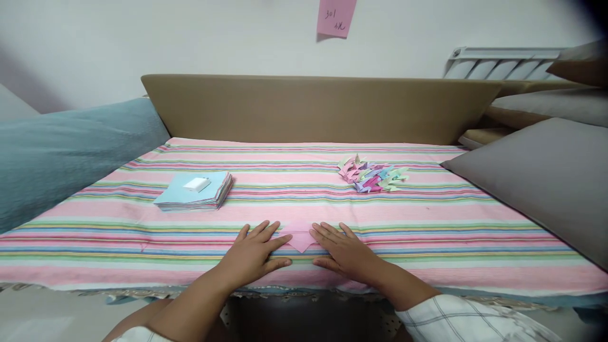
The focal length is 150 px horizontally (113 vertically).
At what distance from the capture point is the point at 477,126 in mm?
748

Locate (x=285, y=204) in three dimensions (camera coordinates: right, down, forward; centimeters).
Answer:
(-3.3, 11.6, 40.5)

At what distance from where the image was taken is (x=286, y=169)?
55.2 cm

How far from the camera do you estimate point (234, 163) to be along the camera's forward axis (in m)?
0.591

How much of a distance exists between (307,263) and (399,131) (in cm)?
82.7

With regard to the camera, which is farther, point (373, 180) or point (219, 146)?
point (219, 146)

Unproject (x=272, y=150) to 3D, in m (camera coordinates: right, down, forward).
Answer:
(-0.113, -0.124, 0.676)

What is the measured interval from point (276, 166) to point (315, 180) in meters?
0.170

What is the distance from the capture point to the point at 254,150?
2.217 ft

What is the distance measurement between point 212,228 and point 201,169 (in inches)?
12.84

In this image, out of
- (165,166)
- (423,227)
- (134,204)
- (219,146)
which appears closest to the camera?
(423,227)

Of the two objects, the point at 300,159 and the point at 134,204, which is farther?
the point at 300,159

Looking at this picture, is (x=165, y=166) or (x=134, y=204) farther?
(x=165, y=166)

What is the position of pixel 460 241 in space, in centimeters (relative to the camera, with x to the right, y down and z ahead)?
(35.3, 20.0, 33.1)

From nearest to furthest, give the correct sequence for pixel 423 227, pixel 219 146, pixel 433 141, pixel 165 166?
pixel 423 227 → pixel 165 166 → pixel 219 146 → pixel 433 141

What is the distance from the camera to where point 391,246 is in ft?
1.056

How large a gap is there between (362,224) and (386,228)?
0.057 m

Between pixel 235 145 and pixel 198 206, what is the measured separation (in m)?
0.437

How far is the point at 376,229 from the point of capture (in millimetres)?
359

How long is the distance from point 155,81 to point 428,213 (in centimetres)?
115.4

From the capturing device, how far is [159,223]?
0.358 m

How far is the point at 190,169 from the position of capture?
0.553 m

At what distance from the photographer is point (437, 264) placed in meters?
0.294
